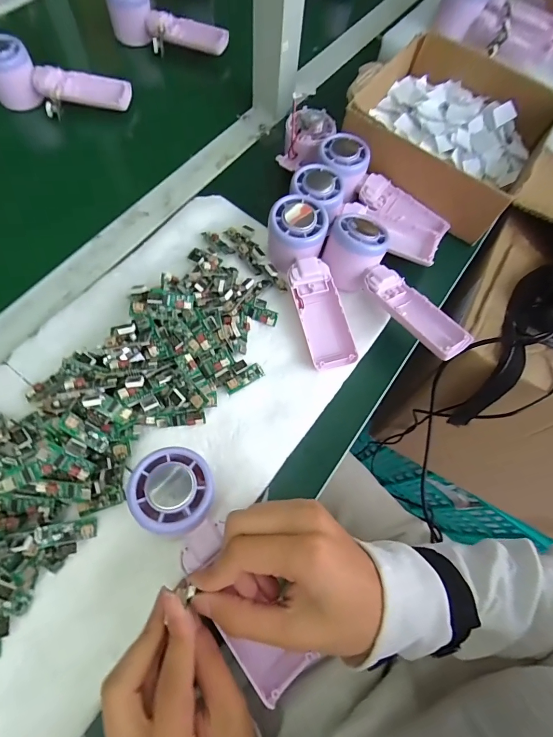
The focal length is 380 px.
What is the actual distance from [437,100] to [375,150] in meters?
0.123

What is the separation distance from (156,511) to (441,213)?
417 mm

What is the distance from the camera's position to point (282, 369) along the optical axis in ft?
1.150

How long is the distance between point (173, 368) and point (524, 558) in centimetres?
31.9

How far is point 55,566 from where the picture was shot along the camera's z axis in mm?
271

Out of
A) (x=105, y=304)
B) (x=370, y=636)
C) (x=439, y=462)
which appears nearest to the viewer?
(x=370, y=636)

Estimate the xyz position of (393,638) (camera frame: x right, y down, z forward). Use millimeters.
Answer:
(71, 164, 228)

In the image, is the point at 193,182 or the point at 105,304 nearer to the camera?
the point at 105,304

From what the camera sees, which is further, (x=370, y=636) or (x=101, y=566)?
(x=101, y=566)

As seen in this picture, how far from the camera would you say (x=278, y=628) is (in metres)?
0.216

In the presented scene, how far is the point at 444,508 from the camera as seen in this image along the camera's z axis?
2.717ft

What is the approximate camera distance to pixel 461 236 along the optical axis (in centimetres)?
42.8

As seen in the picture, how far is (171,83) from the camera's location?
54.8cm

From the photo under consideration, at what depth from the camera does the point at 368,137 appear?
402mm

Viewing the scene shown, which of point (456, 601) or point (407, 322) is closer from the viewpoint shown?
point (456, 601)

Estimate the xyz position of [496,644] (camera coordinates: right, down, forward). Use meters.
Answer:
(0.152, 0.190, 0.259)

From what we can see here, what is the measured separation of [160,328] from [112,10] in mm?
487

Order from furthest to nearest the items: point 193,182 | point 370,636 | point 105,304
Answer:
point 193,182
point 105,304
point 370,636

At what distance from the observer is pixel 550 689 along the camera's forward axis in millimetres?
237

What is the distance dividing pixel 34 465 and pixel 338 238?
0.313 m

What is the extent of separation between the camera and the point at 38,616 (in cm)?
26.2

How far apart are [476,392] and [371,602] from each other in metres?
0.277

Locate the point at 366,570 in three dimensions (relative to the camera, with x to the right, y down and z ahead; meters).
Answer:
(0.056, 0.126, 0.235)
